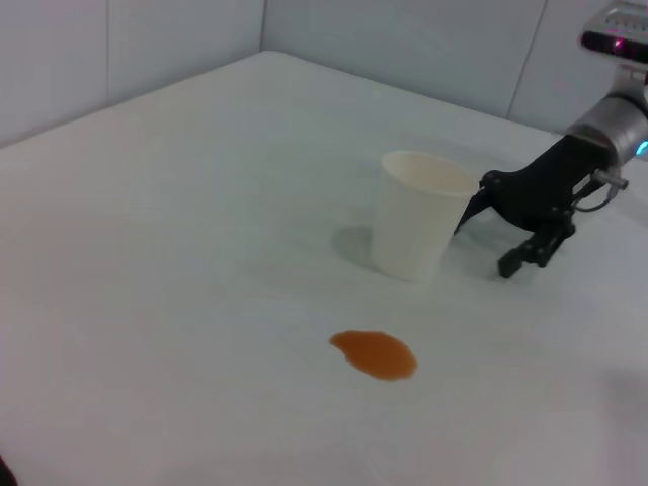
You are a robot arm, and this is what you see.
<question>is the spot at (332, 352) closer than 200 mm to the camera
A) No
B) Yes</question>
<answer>A</answer>
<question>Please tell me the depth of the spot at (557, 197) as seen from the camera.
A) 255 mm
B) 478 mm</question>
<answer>B</answer>
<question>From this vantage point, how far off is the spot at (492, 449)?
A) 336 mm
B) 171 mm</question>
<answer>A</answer>
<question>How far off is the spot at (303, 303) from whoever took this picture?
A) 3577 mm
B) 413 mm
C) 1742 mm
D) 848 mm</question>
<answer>B</answer>
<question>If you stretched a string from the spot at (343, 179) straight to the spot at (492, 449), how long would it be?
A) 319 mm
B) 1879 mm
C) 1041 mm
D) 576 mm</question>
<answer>A</answer>
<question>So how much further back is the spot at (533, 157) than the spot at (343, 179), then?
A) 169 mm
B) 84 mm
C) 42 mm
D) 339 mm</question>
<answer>A</answer>
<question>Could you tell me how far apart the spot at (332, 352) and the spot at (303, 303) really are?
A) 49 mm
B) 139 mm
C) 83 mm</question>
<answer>A</answer>
